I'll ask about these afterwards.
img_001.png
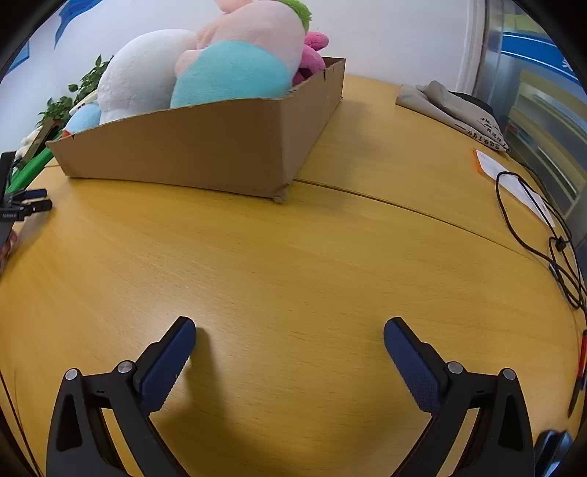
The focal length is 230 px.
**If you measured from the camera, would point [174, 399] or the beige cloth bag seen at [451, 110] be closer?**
It looks like point [174, 399] is nearer.

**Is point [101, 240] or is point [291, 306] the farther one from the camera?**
Point [101, 240] sits farther back.

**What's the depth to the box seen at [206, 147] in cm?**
Roughly 14.0 centimeters from the viewpoint.

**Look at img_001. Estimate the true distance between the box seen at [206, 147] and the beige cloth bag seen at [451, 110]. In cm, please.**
~55.1 centimeters

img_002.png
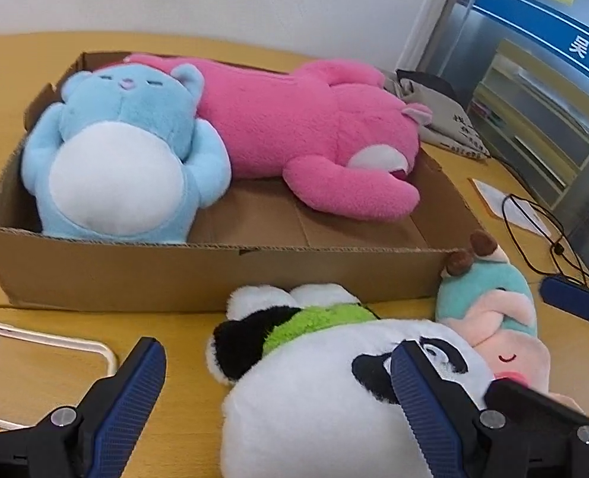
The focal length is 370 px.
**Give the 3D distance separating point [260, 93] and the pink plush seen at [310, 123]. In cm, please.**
About 5.9 centimeters, straight-line.

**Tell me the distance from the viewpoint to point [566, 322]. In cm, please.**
It's 40.7 centimeters away.

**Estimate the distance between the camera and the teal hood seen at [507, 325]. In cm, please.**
24.4 centimeters, roughly.

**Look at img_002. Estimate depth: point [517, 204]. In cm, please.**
That's 61.6 centimeters.

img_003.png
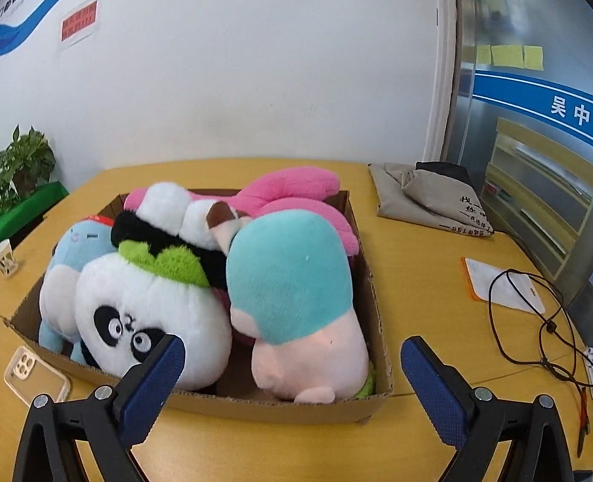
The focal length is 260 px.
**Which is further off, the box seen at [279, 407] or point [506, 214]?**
Point [506, 214] is further.

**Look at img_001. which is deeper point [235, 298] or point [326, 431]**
point [235, 298]

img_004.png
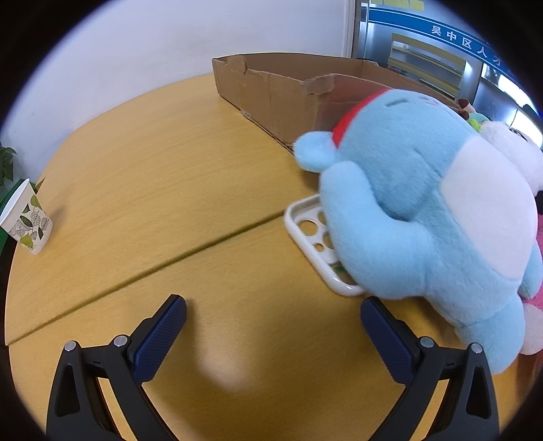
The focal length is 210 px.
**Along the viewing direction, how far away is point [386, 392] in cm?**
About 9.0 centimeters.

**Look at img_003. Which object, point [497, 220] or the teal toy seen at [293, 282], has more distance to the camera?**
That would be point [497, 220].

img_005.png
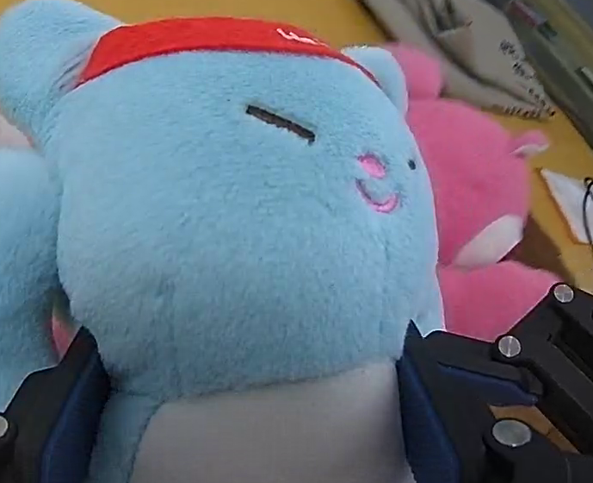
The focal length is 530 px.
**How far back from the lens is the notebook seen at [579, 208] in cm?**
Around 61.5 centimeters.

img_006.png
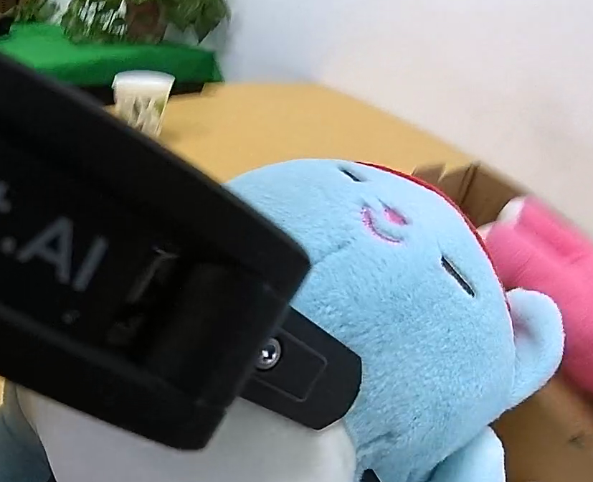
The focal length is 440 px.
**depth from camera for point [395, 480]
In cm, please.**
10.6 centimeters from the camera.

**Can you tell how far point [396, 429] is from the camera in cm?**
Looks like 10.3 centimeters.

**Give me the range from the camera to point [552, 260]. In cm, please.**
37.3 centimeters or so.

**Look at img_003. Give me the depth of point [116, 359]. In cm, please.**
The camera is 16.9 centimeters from point [116, 359].

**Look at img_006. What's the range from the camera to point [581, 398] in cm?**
Its depth is about 34.1 centimeters.

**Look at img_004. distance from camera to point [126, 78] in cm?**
The depth is 46.1 centimeters.

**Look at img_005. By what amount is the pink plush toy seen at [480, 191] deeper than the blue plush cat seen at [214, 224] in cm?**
Roughly 24.3 centimeters farther from the camera.

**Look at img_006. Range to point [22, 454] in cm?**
Maybe 9.4 centimeters.

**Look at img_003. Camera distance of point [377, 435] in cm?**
It's roughly 20.7 centimeters from the lens.

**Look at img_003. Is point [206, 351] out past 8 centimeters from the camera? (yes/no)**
yes

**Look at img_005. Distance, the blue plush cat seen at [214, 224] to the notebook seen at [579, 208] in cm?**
approx 64.9 centimeters

